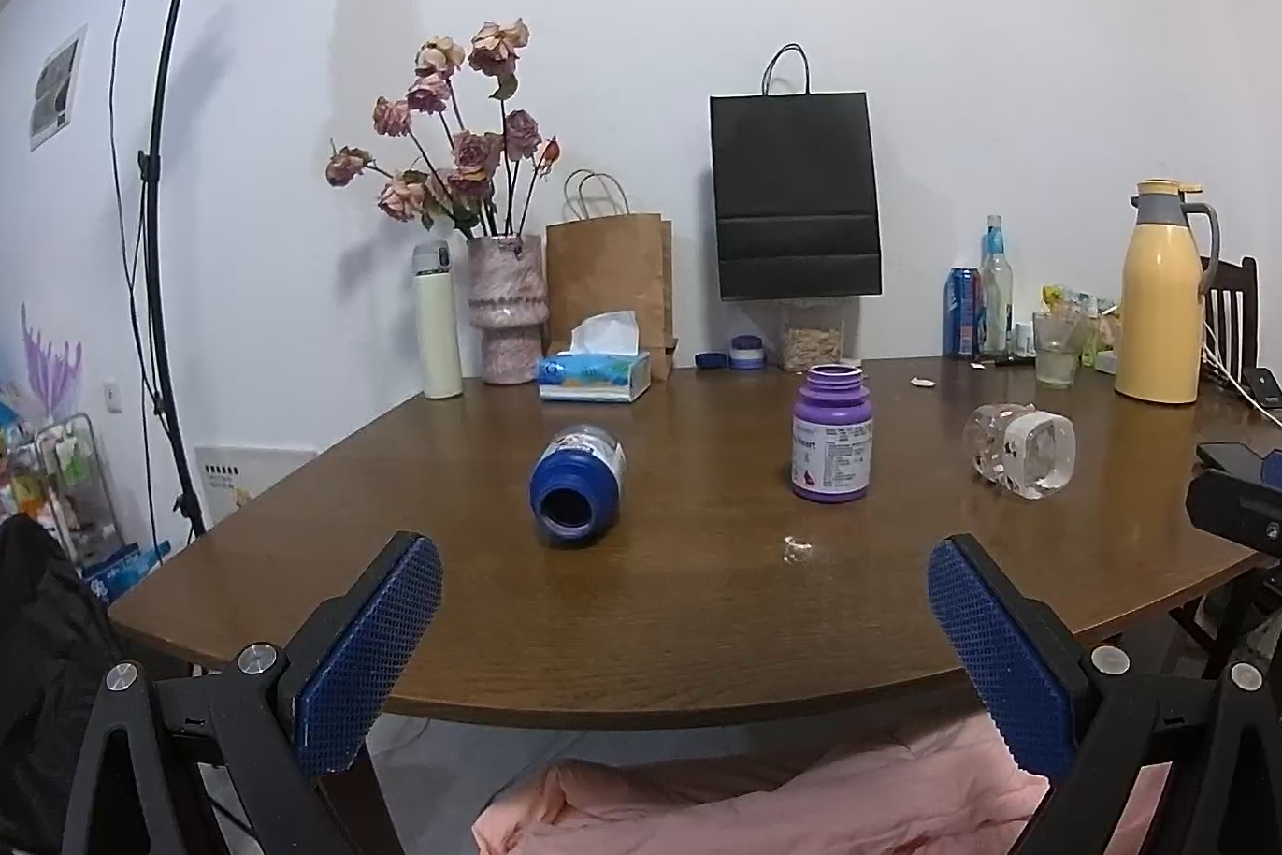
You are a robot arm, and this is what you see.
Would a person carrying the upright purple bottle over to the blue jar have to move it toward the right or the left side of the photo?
Left.
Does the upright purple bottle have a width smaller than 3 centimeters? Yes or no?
No.
